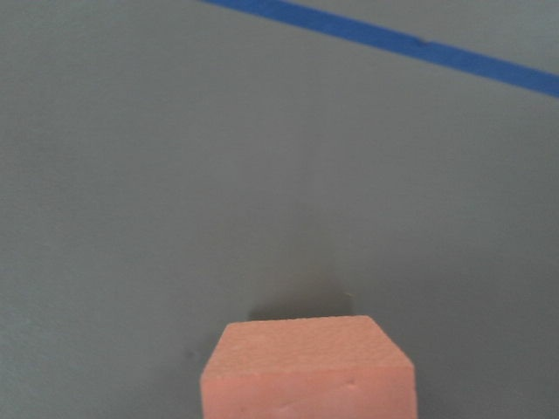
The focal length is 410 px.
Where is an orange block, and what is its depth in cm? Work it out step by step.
Position in the image: (320, 367)
Edges: (205, 367), (413, 367)
Apparent size = 413 - 205 = 208 px
Real size ≈ 6.0 cm
Distance = focal length * real size / apparent size = 410 * 6.0 / 208 = 11.8 cm
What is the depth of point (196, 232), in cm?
18.6
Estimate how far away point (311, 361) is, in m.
0.121
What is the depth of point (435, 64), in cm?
19.2
